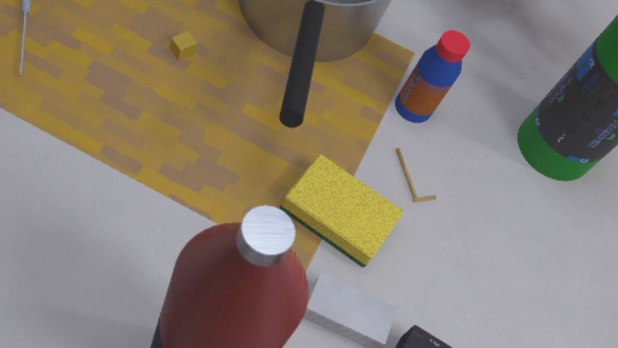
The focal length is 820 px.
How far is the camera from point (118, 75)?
850mm

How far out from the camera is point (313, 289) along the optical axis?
0.768 metres

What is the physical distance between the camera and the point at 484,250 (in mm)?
859

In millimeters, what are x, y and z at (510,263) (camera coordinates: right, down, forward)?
(204, 92, 859)

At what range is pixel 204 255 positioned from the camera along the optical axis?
19.12 inches

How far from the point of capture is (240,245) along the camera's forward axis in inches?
17.75

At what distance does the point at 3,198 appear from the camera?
74.7cm

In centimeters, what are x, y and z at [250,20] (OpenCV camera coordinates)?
(-6.6, -17.1, 92.1)

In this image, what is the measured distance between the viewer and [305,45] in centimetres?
79.2

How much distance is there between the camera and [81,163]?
0.787 meters

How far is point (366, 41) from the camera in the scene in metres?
0.950
